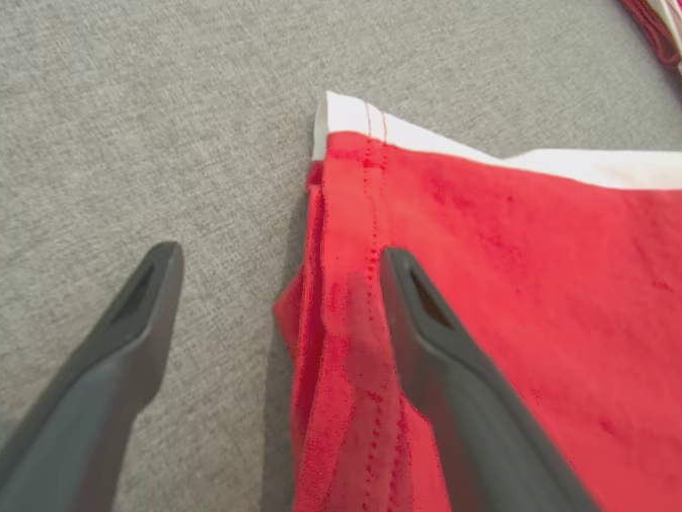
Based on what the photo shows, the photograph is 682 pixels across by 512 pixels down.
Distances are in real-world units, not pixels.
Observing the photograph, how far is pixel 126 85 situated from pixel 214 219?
4.3 cm

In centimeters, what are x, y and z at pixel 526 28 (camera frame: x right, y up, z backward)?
(7.9, 9.7, -22.0)

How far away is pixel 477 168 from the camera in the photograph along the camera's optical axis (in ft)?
0.551

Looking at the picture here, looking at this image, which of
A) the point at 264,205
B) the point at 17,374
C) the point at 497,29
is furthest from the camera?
the point at 497,29

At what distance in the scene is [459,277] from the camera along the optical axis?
150mm

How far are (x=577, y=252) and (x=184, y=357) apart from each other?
0.435 feet

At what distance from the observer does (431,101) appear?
176mm

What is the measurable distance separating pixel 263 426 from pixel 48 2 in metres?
0.122

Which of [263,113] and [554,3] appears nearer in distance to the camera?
[263,113]

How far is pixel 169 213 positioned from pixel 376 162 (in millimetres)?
64

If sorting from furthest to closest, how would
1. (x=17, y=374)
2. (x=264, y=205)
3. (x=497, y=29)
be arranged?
1. (x=497, y=29)
2. (x=264, y=205)
3. (x=17, y=374)

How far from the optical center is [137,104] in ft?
0.402

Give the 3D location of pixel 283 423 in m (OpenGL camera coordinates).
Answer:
(-0.014, -0.039, -0.116)

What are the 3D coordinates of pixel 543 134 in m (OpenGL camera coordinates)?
(0.076, 0.047, -0.200)

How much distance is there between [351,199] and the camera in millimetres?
136

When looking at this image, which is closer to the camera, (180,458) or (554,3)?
(180,458)

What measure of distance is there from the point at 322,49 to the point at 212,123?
0.051 m

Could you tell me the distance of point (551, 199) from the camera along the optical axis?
179 millimetres

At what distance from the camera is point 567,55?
0.230m

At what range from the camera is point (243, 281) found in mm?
122

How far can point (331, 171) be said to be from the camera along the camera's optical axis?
0.140m

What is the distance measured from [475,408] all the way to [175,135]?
9.6 cm

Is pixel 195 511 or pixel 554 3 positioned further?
pixel 554 3
